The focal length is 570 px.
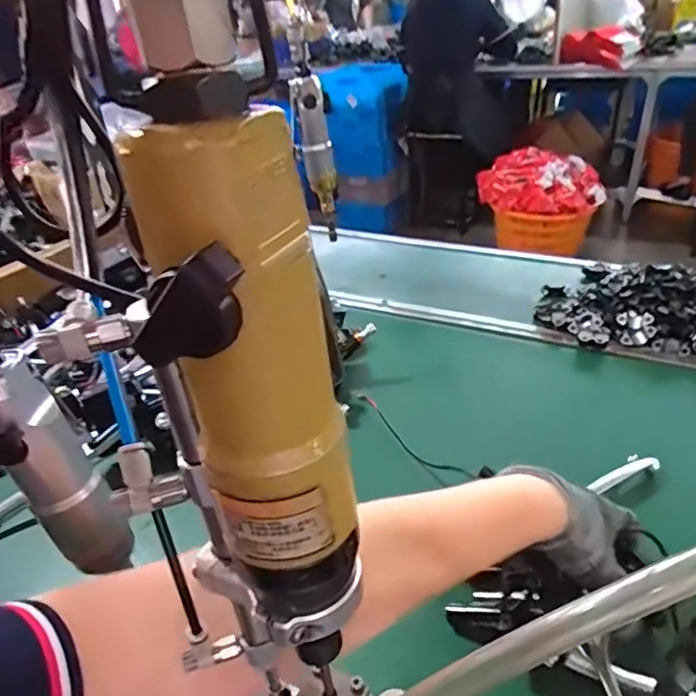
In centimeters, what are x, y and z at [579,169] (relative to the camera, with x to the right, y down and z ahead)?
(95.1, -72.3, 237.1)

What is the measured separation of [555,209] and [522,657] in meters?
2.309

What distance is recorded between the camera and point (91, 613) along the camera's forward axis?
0.789ft

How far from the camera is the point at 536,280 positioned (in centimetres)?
91.8

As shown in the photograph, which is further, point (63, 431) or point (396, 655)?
point (396, 655)

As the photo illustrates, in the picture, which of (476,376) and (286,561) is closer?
(286,561)

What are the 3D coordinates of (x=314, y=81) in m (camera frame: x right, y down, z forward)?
(-0.042, -0.330, 0.743)

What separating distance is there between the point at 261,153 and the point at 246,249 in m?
0.019

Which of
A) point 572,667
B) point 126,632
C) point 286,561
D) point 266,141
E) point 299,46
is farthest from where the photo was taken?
point 299,46

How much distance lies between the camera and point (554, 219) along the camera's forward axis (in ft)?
7.467

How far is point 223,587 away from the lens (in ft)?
0.628

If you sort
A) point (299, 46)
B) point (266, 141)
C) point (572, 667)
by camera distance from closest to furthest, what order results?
point (266, 141), point (572, 667), point (299, 46)

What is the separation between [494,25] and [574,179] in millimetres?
755

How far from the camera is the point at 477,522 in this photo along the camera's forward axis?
0.312 meters

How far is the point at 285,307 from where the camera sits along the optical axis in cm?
13.0

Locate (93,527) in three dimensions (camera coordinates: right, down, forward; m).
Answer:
(-0.151, 0.107, 0.337)

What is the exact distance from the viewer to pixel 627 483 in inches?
21.22

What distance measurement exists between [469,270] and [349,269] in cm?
20.9

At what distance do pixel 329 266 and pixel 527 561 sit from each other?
0.701 meters

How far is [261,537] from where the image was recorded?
152mm

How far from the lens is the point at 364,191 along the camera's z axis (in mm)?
2884

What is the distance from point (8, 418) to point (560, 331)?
67.1cm

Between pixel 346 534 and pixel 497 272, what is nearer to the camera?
pixel 346 534
